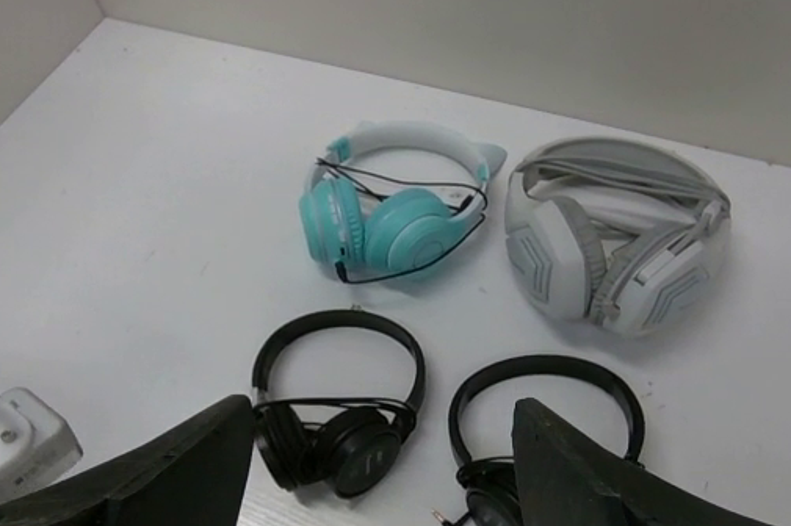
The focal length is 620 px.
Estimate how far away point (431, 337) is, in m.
0.557
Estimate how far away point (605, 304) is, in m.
0.468
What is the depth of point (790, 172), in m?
0.610
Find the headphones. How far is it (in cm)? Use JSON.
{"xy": [628, 207], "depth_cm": 56.2}
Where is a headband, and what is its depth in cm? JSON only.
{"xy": [563, 367], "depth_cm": 51.4}
